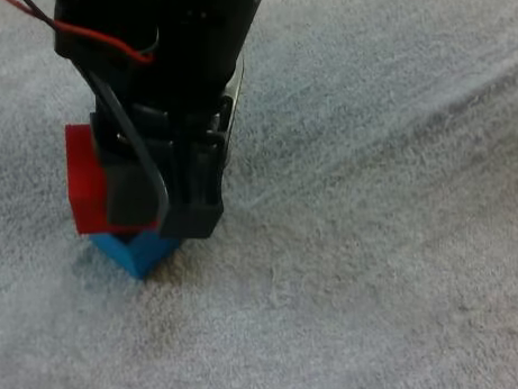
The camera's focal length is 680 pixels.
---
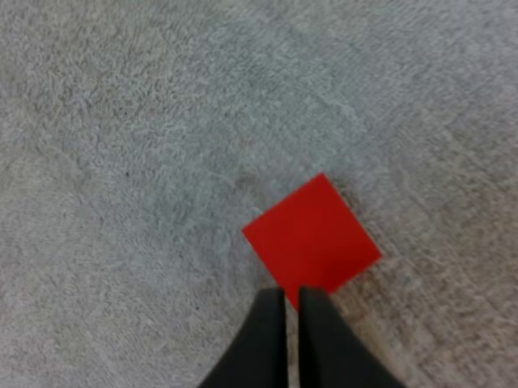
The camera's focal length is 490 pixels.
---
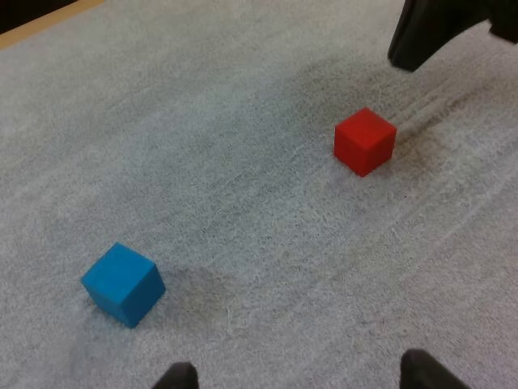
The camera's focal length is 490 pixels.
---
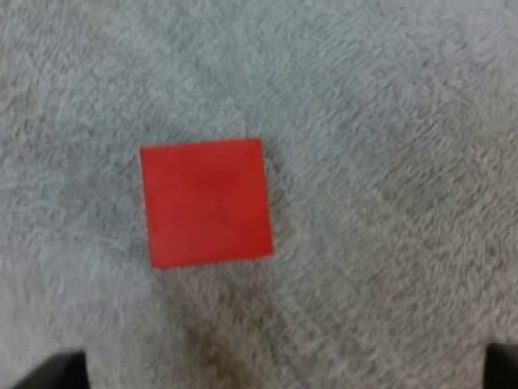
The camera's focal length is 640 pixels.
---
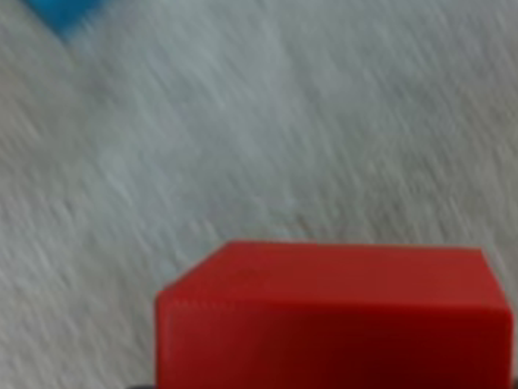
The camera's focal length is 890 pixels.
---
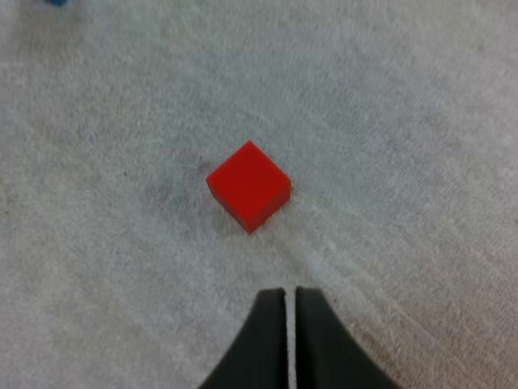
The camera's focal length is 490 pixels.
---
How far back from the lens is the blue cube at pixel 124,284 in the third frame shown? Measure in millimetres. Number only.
233
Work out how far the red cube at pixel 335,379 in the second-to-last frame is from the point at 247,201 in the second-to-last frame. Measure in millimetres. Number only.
151
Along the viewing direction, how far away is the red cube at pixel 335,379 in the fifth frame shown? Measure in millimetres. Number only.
97
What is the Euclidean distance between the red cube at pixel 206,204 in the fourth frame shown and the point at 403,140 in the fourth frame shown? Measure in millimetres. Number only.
78
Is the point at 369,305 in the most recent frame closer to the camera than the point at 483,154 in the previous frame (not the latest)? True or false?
false
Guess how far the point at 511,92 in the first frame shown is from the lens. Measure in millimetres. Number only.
285
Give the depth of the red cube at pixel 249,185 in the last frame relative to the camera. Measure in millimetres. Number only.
282
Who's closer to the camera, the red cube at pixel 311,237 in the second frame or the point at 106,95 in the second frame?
red cube at pixel 311,237 in the second frame
